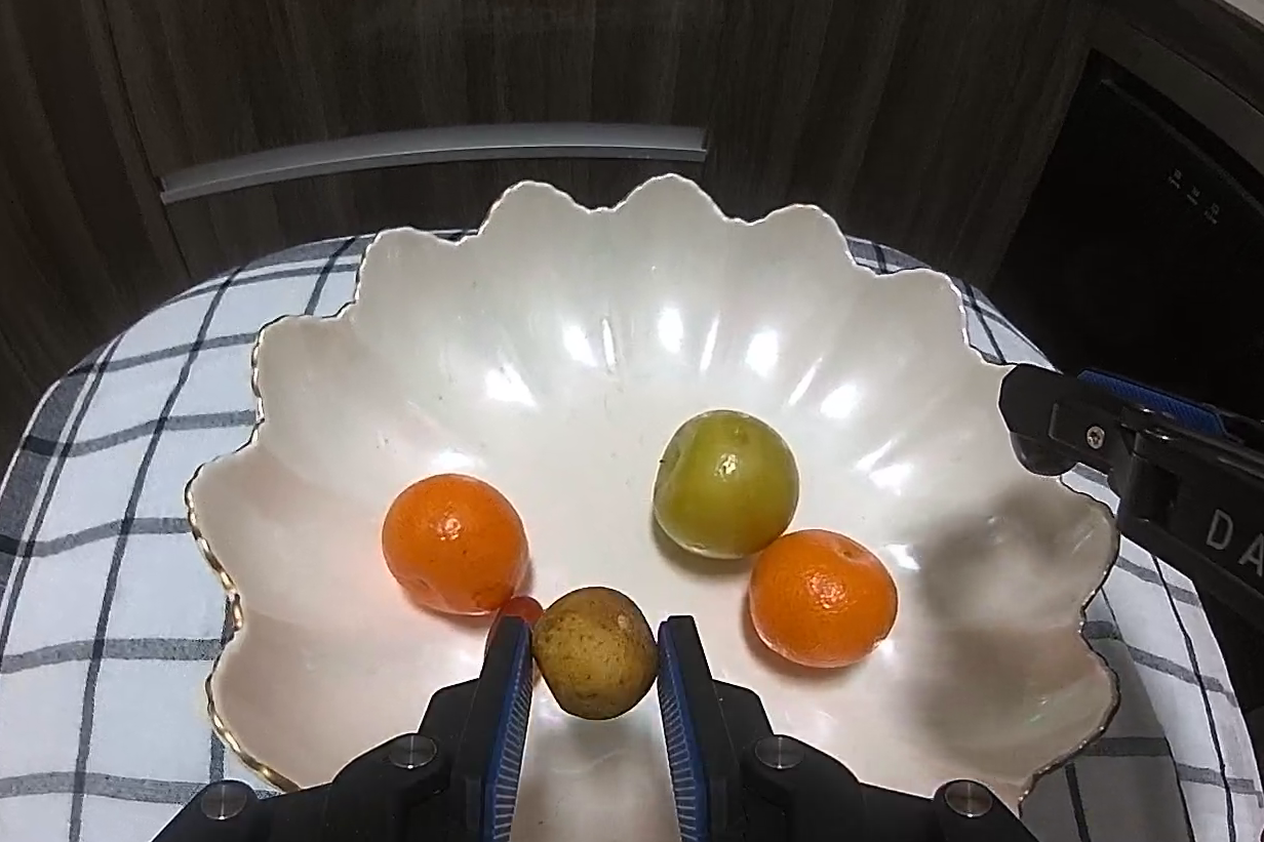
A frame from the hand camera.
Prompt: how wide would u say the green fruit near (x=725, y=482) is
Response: 4.4 centimeters

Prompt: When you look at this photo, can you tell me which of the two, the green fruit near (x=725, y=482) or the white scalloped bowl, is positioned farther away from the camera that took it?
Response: the white scalloped bowl

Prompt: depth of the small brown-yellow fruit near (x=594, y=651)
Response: 10.9 centimeters

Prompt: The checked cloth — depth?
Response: 18.7 centimeters

